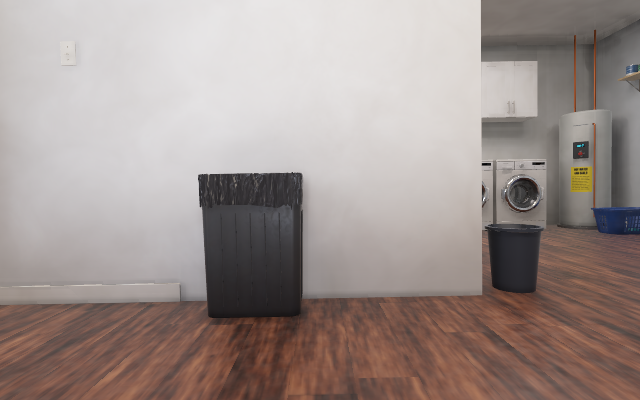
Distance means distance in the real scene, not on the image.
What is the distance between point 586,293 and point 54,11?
289.8 cm

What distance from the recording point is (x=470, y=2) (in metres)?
1.677

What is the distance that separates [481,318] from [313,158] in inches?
39.40

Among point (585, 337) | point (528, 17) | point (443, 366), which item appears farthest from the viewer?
point (528, 17)

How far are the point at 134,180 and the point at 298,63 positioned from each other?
0.969 m

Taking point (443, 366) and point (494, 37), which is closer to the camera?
point (443, 366)

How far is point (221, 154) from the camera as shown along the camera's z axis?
1.692m

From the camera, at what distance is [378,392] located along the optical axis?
35.93 inches

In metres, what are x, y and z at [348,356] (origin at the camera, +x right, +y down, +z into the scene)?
(0.090, 0.496, 1.112)

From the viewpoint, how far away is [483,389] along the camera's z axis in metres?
0.917

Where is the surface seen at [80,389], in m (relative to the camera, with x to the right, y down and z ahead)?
(-0.649, 0.514, 0.952)

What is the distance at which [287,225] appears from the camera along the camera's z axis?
1449 mm

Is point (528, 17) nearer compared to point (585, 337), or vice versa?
point (585, 337)

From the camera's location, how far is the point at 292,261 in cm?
145.7

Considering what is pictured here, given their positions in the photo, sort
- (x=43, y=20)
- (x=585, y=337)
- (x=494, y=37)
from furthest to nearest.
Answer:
(x=494, y=37)
(x=43, y=20)
(x=585, y=337)

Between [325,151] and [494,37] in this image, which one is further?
[494,37]

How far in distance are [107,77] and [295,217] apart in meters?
1.149

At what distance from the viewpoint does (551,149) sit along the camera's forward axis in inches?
187.28

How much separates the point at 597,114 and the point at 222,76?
14.706 feet

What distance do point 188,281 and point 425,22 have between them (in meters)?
1.691

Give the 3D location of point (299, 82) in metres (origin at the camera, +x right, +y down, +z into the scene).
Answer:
(-0.098, -0.563, 1.684)

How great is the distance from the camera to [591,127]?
4.153 meters

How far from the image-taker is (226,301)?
1463 mm
